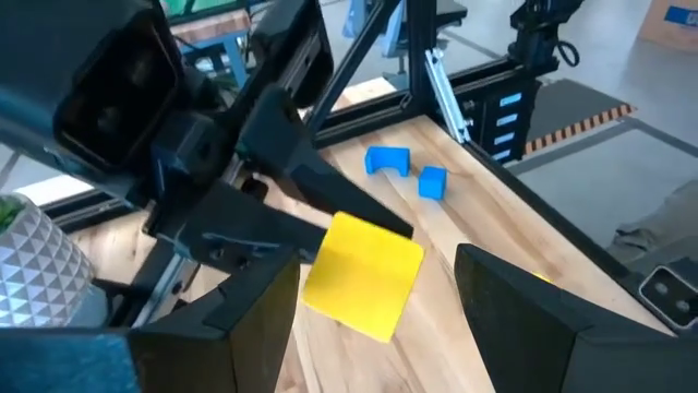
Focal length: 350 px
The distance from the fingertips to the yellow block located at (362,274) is 0.4 in.
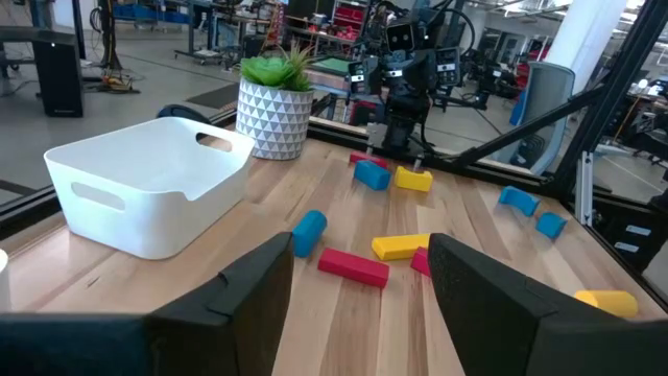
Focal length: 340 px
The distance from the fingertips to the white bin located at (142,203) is 10.3 in.
